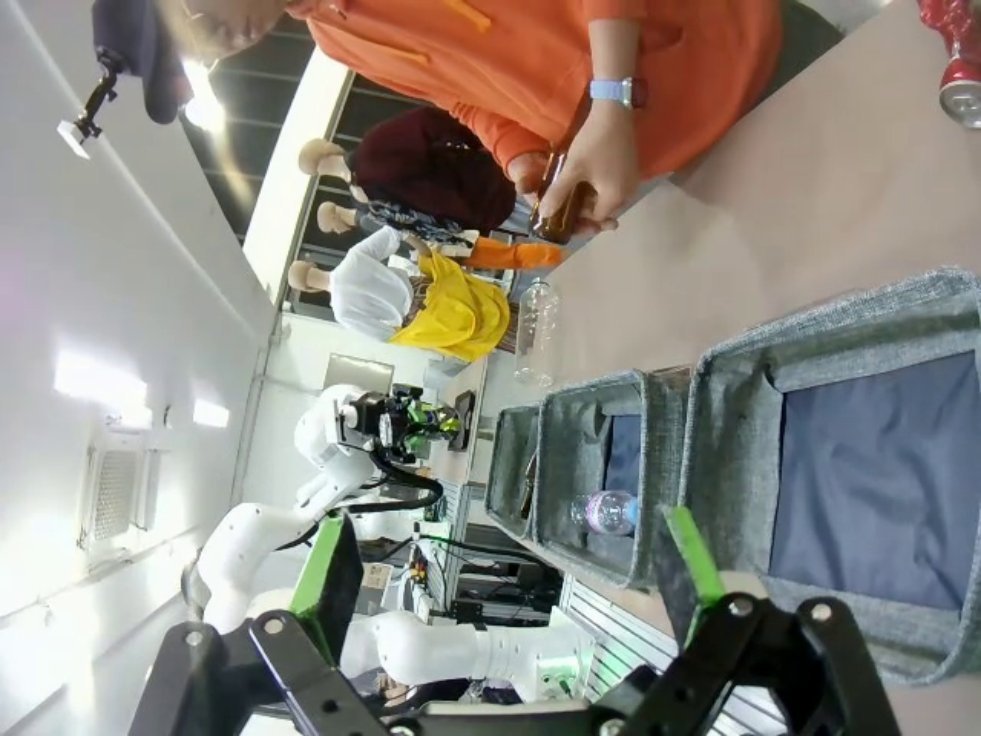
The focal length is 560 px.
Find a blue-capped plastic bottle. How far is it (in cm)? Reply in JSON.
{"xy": [607, 512], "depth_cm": 64.1}
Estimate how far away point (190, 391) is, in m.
3.621
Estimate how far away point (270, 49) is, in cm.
461.6
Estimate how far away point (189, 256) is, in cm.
315.3
